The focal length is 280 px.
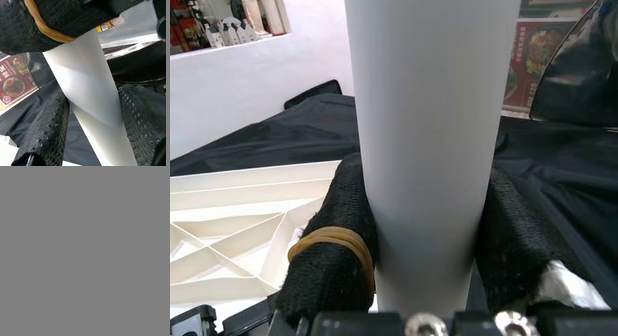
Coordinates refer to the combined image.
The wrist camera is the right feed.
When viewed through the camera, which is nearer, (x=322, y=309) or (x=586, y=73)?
(x=322, y=309)

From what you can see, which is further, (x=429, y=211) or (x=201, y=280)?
(x=201, y=280)

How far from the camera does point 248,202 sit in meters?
0.420

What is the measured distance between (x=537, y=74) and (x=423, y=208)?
2.036 ft

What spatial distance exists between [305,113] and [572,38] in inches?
23.17

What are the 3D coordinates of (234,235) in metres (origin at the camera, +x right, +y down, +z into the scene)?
(-0.186, 0.084, 0.338)

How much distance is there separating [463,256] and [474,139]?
0.032 meters

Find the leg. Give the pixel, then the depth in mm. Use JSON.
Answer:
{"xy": [429, 139], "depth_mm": 55}

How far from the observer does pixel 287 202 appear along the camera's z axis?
16.14 inches

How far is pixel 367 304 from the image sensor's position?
0.201 feet

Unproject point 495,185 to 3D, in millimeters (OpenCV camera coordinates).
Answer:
(26, 5, 71)

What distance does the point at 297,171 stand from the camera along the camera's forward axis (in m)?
0.438

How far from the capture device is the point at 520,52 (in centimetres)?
57.7

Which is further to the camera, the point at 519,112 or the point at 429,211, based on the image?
the point at 519,112

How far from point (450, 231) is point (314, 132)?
1.889 feet

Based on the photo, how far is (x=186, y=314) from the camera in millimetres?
162

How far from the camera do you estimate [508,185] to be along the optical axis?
7.0 centimetres

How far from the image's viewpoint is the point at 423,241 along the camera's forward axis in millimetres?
65
